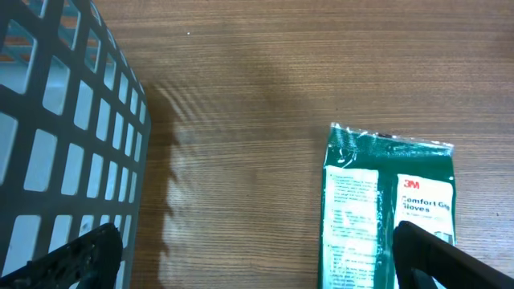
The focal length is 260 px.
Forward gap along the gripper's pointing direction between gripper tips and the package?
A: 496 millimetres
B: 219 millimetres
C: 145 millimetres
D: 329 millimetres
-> C
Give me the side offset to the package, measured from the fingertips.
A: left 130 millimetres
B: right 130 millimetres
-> B
